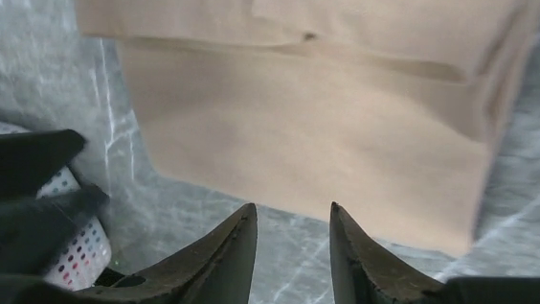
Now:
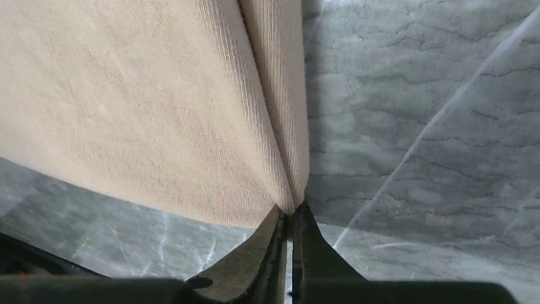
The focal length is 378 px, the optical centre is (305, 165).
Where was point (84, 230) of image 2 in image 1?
hidden
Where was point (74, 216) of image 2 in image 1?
hidden
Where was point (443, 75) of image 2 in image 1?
[486, 224]
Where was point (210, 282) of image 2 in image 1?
on the gripper
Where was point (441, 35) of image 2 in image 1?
[487, 211]
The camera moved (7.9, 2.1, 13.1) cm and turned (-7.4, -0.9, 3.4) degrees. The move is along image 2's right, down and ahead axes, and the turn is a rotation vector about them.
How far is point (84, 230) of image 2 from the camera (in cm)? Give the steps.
In image 1: hidden, so can't triangulate
Depth by eye ≈ 27.2 cm
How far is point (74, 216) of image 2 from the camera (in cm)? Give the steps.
In image 1: hidden, so can't triangulate
Depth by eye ≈ 25.9 cm
